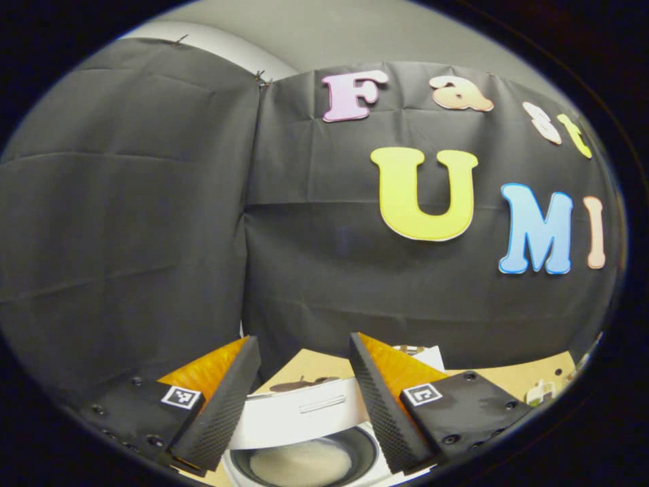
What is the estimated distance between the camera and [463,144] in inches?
21.18

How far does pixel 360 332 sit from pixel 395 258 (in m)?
0.324

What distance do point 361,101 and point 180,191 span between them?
764 mm

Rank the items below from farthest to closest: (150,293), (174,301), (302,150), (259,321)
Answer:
(259,321), (302,150), (174,301), (150,293)

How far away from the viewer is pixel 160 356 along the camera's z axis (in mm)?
475

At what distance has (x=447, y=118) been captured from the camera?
1.797ft

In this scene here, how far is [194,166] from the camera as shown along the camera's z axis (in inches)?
23.73

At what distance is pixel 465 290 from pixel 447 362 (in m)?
0.324

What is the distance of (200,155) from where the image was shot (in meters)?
0.616

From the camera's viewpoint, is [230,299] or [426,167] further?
[230,299]

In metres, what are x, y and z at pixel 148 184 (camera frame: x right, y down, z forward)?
(-0.524, -0.211, 0.467)

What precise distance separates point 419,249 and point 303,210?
1.366 feet

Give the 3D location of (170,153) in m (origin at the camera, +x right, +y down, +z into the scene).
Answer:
(-0.493, -0.341, 0.513)

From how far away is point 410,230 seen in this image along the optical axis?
62.6 cm

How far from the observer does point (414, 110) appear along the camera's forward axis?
0.594 m

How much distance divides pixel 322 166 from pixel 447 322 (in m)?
0.748

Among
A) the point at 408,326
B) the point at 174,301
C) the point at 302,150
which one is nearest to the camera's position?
the point at 174,301

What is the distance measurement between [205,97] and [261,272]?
87.4 centimetres

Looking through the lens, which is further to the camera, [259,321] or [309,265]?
[259,321]

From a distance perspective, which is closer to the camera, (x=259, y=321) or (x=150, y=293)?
(x=150, y=293)

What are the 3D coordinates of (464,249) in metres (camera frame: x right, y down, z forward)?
(0.435, 0.017, 0.565)

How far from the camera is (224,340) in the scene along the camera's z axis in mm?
714

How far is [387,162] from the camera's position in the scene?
2.084 feet
